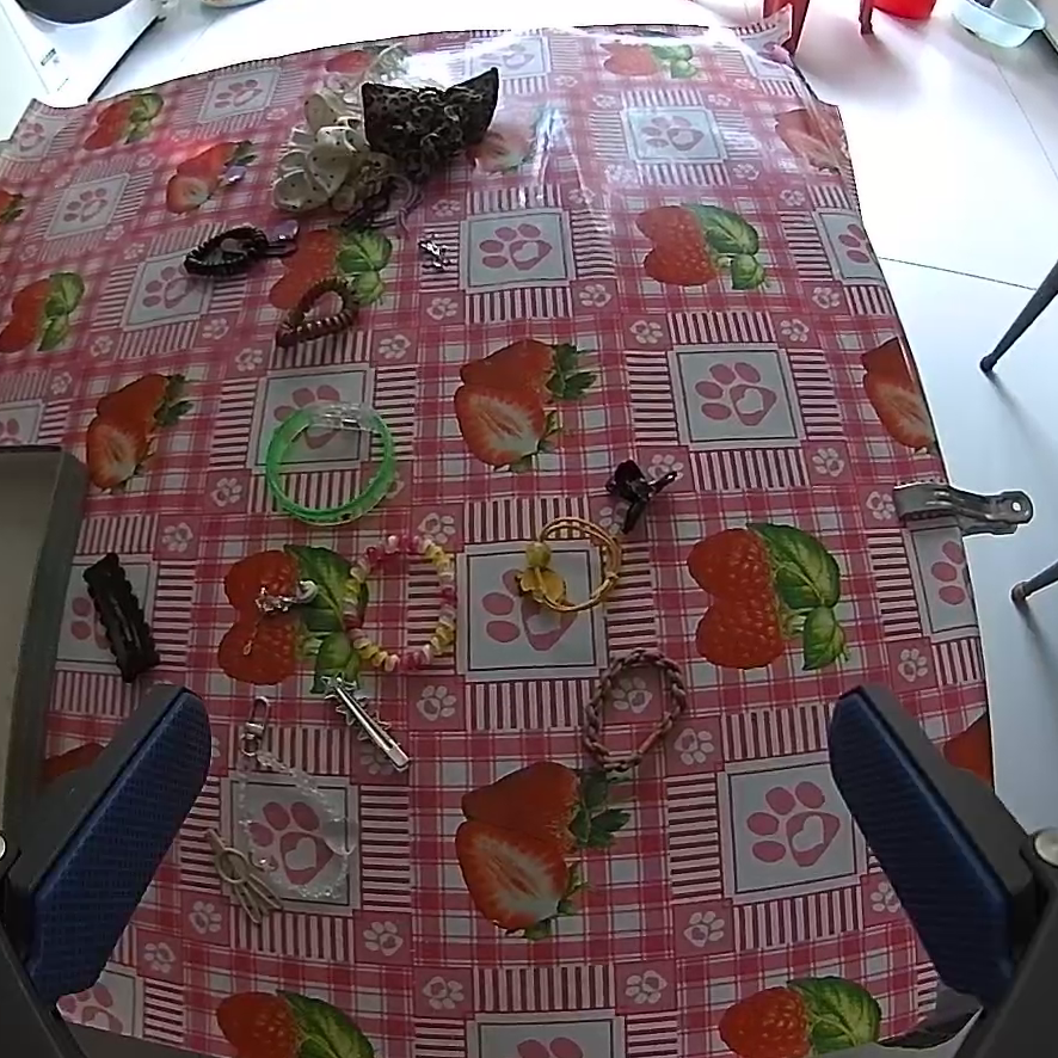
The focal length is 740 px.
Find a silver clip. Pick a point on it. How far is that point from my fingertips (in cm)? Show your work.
Where the fingertips would meet: at (523, 685), depth ≈ 12.9 cm
Silver clip: at (354, 705), depth ≈ 35.4 cm
Forward = object depth - fingertip depth = 35.4 - 12.9 = 22.5 cm
Right of the fingertips ≈ -8.3 cm
Down from the fingertips ≈ 7.6 cm
Straight-line distance = √(forward² + right² + down²) = √(22.5² + (-8.3)² + 7.6²) = 25.2 cm
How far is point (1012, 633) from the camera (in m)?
0.869
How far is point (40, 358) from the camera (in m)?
0.472
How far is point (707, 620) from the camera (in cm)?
36.7
